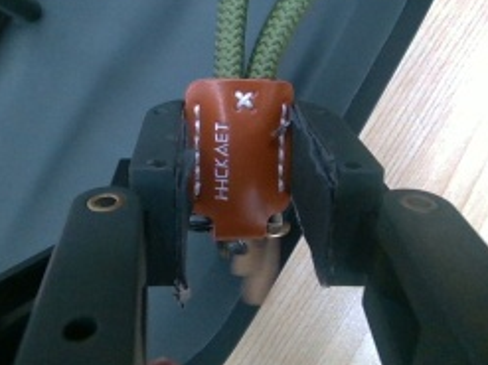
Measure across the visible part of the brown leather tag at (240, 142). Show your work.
Actual size: about 3.5 cm
Endpoints: (240, 79), (240, 237)
Size in the image = 237 - 79 = 158 px
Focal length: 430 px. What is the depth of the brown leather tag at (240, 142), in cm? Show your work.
Depth = focal length * actual size / size in the image = 430 * 3.5 / 158 = 9.5 cm
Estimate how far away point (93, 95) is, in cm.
18.6
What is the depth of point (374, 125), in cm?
18.2
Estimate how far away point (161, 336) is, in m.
0.187
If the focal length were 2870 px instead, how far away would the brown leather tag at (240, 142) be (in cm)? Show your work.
Depth = focal length * actual size / size in the image = 2870 * 3.5 / 158 = 63.6 cm
